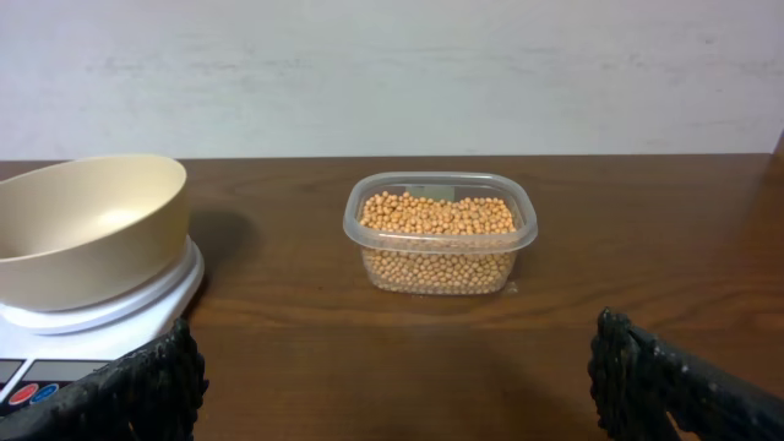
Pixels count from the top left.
Which way must the bowl at 93,212 move, left or right in the image, to line up with the gripper?
Options: right | left
right
In the image, should the scale at 61,343 move up or down to reach the bowl at 93,212?
Options: down | up
up
Quick one: left or right to line the gripper up with the scale at 61,343?
Options: left | right
left
